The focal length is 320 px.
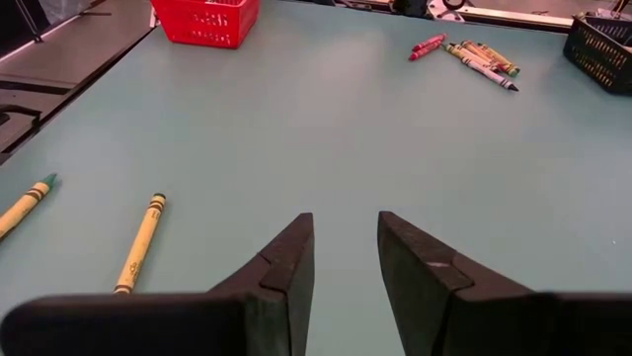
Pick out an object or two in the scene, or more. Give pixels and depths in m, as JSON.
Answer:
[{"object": "red bin", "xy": [205, 20], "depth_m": 0.375}]

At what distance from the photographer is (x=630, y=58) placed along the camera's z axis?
386mm

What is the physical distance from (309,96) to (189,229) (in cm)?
19.6

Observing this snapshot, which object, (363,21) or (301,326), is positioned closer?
(301,326)

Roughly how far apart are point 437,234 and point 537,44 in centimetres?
49.0

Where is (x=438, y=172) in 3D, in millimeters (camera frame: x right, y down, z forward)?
(107, -3, 274)

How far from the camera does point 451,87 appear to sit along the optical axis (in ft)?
1.27

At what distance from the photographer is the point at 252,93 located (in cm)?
33.7

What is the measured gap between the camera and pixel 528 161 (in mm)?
297

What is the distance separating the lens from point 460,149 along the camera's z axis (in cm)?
30.0

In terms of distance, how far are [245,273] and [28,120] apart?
30.8cm

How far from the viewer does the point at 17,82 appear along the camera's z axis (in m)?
1.73

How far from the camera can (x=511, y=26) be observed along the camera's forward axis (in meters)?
0.57

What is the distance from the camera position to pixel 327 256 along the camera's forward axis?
20.5 cm

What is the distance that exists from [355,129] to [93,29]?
2.80m

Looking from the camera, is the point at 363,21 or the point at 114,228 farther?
the point at 363,21

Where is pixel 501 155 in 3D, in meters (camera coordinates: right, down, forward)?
(0.176, -0.020, 0.299)

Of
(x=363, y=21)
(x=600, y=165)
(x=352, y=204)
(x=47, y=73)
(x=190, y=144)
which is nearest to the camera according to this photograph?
(x=352, y=204)
